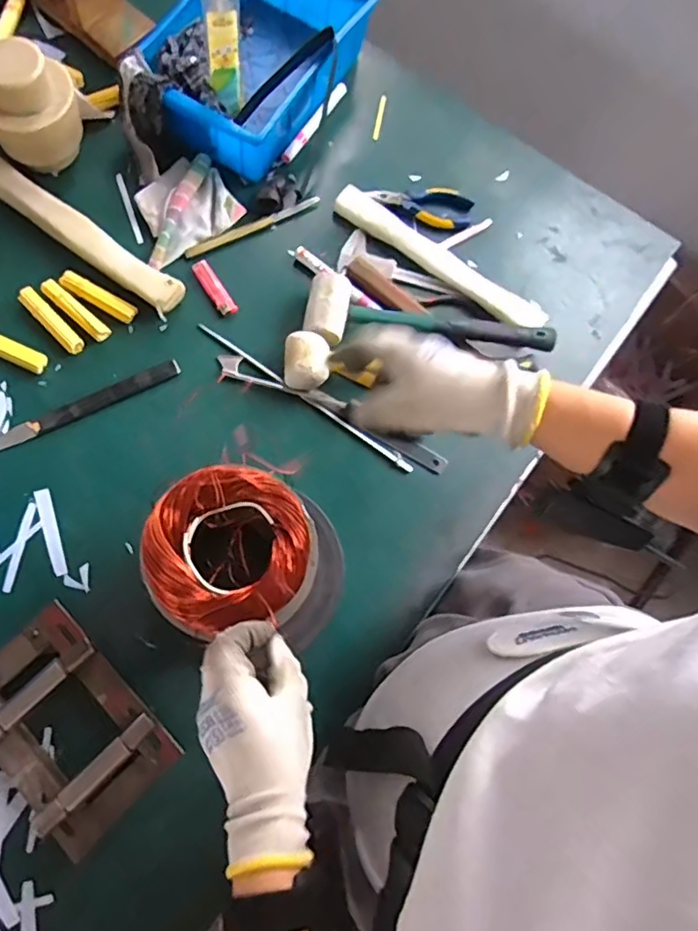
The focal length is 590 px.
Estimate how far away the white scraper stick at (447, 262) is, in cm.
72.2
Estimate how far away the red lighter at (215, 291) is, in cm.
71.8
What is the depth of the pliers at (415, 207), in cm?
75.4
